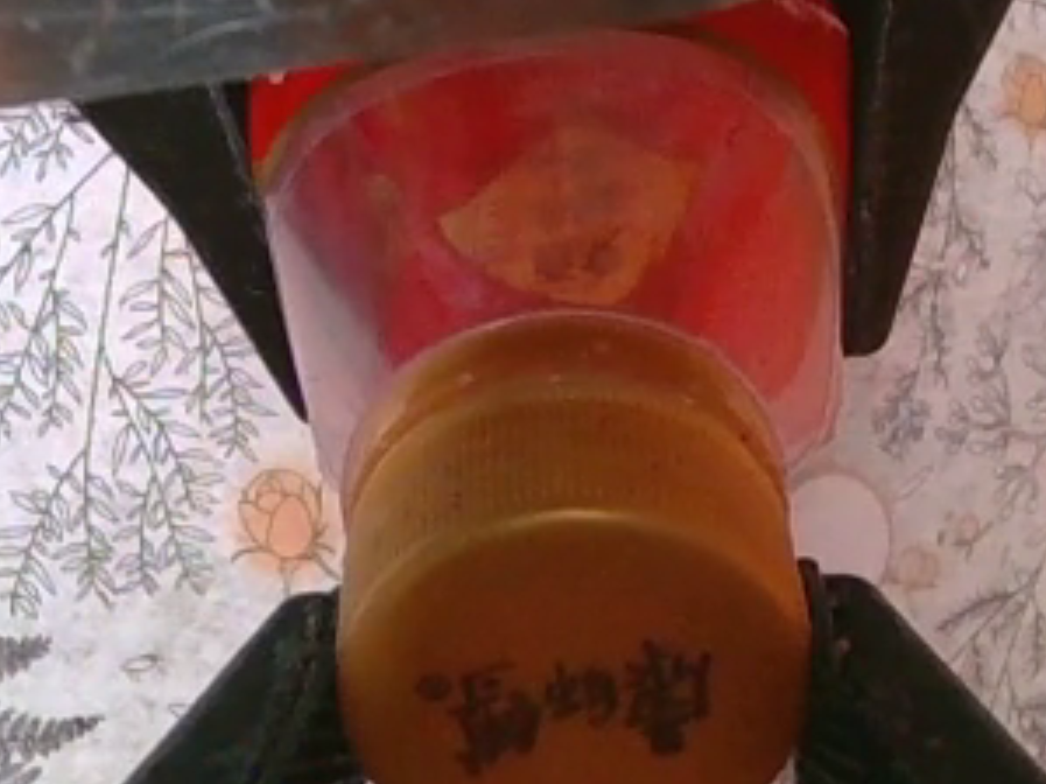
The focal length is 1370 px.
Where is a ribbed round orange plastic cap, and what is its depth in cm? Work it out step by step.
Pixel: (575, 635)
Edges: (344, 591), (802, 591)
Size in the image = 802 - 344 = 458 px
Real size ≈ 2.8 cm
Distance from the camera = focal length × real size / size in the image = 1370 × 2.8 / 458 = 8.4 cm
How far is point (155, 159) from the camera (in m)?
0.119
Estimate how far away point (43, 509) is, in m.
0.260
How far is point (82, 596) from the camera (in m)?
0.263
